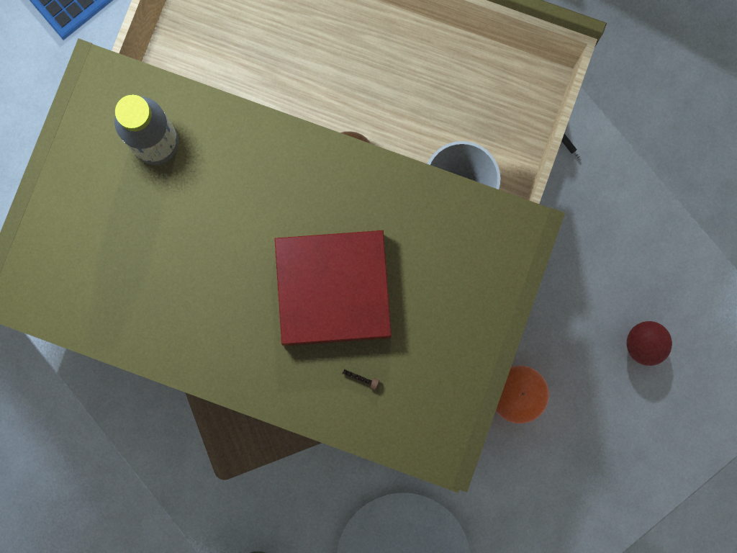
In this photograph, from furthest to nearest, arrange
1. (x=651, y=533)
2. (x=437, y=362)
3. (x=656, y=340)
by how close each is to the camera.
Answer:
1. (x=651, y=533)
2. (x=656, y=340)
3. (x=437, y=362)

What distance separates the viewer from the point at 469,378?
1210mm

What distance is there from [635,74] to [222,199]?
4.389ft

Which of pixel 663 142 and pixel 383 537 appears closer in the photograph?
pixel 383 537

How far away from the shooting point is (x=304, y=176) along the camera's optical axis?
123.3 centimetres

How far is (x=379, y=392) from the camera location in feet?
3.965

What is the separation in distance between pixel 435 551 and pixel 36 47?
840 mm

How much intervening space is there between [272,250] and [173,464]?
495 millimetres

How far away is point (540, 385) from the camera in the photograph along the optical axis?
1563 mm

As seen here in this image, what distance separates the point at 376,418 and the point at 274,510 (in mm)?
449

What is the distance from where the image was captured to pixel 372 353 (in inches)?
47.75

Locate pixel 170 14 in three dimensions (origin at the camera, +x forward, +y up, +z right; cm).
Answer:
(138.5, 28.7, -21.7)

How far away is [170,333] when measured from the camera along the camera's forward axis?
1215mm

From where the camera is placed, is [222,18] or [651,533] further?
[651,533]

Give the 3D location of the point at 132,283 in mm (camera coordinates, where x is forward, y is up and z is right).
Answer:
(1221, -7, -229)

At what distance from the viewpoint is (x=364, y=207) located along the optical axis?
1.229 metres

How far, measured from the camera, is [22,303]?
1.218 metres
